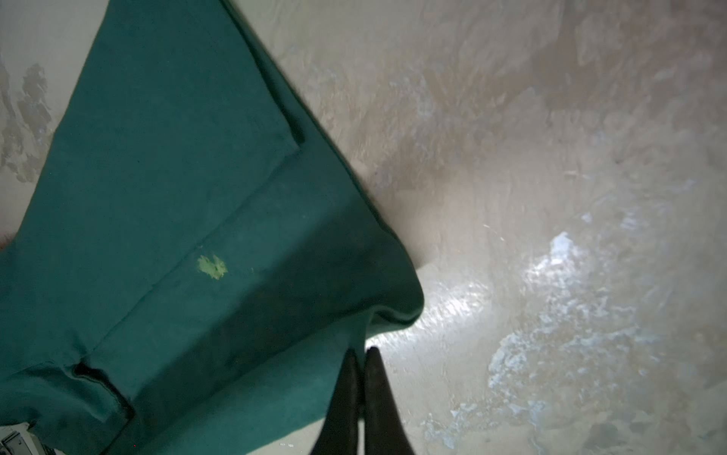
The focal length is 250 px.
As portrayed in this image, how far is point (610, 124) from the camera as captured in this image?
4.53 inches

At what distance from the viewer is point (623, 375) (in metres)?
0.138

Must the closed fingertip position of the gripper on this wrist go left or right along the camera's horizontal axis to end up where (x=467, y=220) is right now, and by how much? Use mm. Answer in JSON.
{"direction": "right", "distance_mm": 61}

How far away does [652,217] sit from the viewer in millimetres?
119

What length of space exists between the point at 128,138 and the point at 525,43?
262 millimetres

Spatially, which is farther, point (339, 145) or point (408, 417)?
point (408, 417)

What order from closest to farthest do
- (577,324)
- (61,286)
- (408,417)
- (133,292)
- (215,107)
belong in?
(577,324) < (215,107) < (408,417) < (133,292) < (61,286)

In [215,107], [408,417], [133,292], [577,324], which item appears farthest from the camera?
[133,292]

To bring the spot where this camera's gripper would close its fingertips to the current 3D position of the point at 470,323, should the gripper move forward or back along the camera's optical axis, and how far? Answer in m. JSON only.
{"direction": "forward", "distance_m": 0.062}

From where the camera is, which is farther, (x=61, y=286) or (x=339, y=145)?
(x=61, y=286)

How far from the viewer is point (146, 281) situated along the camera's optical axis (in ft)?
0.735

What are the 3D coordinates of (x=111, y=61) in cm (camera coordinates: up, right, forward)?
(10.9, -17.6, 18.1)

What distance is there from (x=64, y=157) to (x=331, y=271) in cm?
24.9

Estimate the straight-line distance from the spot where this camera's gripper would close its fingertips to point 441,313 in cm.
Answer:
8.4

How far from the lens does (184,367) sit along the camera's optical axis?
9.49 inches

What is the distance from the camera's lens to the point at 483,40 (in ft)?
0.397

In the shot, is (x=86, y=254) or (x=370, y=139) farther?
(x=86, y=254)

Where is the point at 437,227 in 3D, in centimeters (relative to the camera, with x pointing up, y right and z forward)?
(-0.1, 4.5, 14.8)

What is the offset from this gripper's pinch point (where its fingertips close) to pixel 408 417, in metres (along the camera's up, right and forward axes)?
(-0.081, 0.037, 0.093)

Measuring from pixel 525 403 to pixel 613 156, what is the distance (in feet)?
0.460

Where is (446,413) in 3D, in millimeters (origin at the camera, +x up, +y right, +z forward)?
(-122, 61, 177)

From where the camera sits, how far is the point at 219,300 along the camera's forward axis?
0.674 feet

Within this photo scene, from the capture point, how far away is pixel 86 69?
190 millimetres

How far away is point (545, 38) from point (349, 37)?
0.093 m

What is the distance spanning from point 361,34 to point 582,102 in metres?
0.111

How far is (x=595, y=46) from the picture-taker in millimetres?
110

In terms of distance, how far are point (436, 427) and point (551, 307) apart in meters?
0.114
